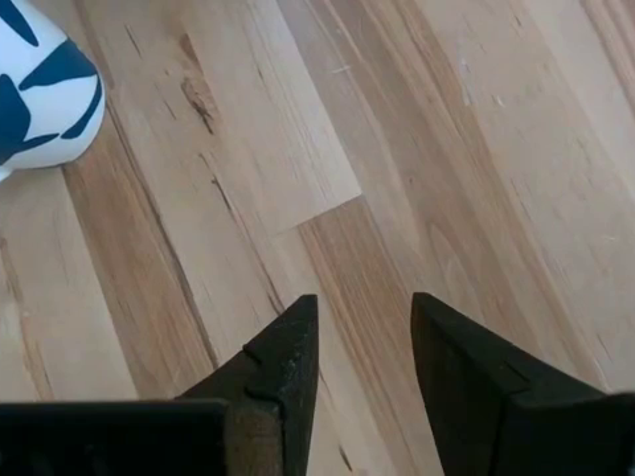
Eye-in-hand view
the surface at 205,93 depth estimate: 19.7 centimetres
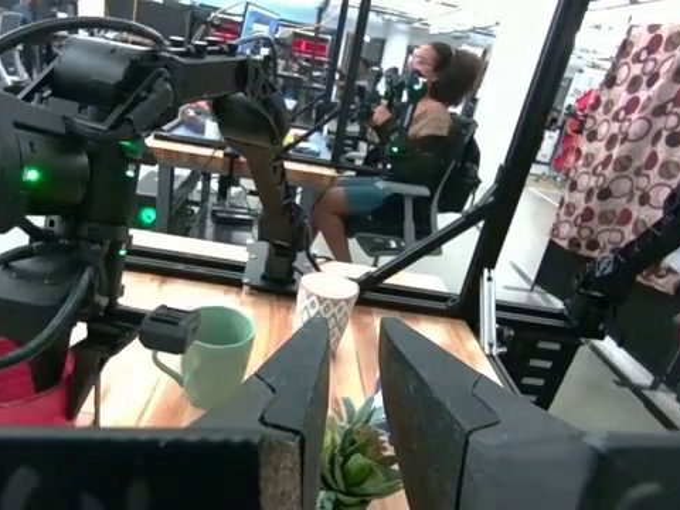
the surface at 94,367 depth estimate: 33.9 centimetres
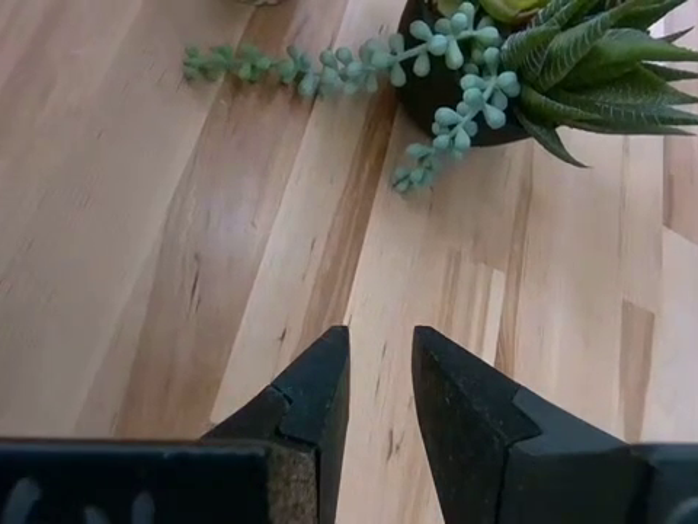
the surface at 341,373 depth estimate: 8.0 centimetres
